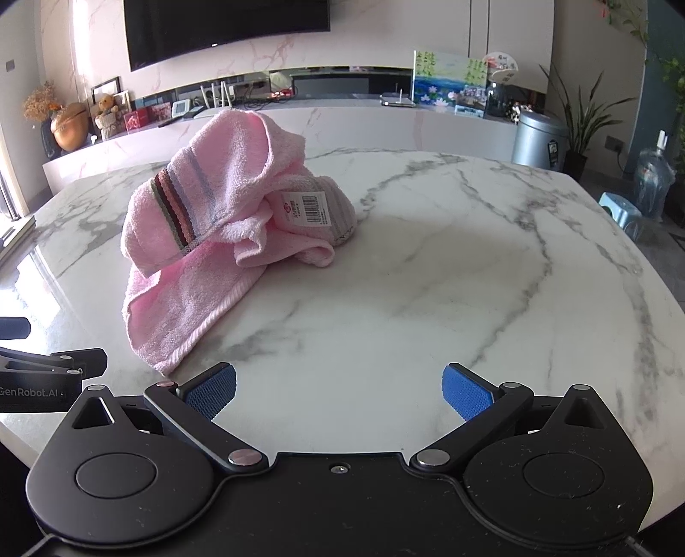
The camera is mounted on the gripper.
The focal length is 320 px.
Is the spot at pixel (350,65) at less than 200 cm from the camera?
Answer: yes
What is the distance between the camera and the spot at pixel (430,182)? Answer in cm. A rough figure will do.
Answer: The camera is 41 cm from the spot at pixel (430,182).
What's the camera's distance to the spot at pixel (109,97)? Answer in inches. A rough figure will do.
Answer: About 55 in from the camera.
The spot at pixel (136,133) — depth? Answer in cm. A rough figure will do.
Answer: Roughly 138 cm.
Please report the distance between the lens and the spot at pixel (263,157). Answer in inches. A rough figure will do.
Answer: 9 in.
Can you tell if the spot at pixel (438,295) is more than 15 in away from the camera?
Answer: no
